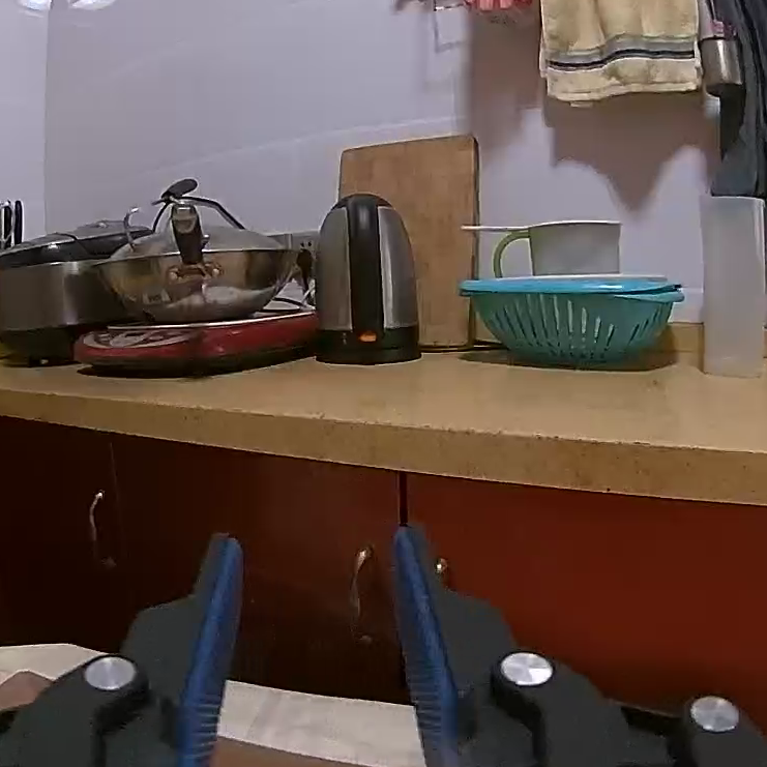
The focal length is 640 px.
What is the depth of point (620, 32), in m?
0.74
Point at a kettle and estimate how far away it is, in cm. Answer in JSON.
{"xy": [362, 258], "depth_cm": 81.3}
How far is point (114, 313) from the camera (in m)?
1.05
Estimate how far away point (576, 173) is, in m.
0.91
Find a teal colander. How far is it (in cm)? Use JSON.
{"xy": [547, 319], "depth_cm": 72.3}
